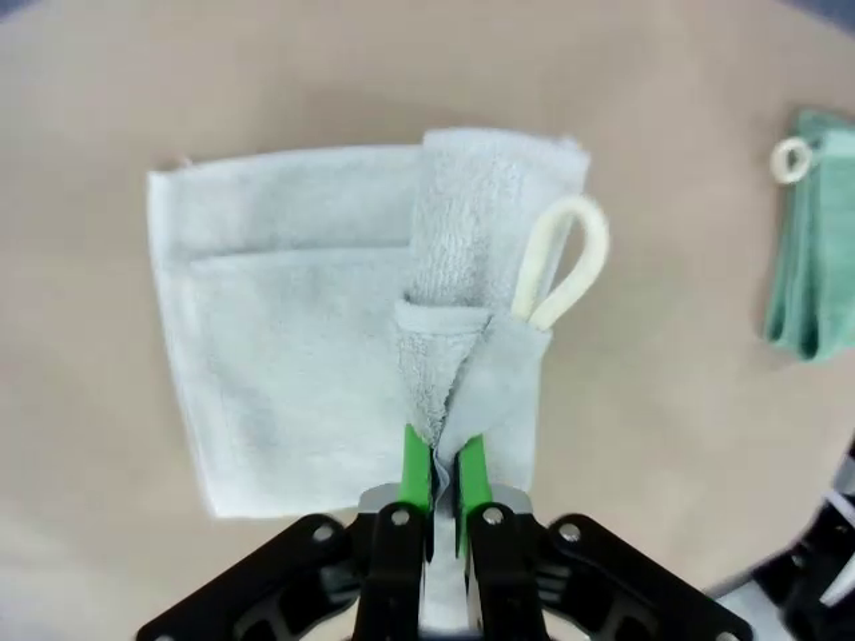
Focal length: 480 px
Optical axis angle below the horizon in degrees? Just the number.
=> 65
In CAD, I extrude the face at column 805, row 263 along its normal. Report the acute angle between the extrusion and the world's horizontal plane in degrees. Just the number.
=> 76
